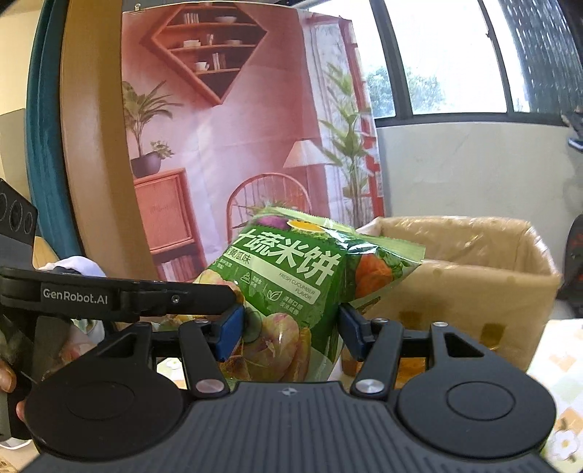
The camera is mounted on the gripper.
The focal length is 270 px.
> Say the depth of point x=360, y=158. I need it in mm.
1372mm
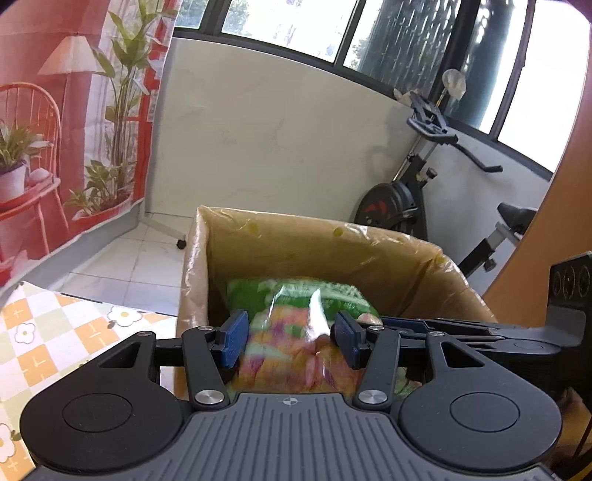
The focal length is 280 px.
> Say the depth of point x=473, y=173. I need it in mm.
1077mm
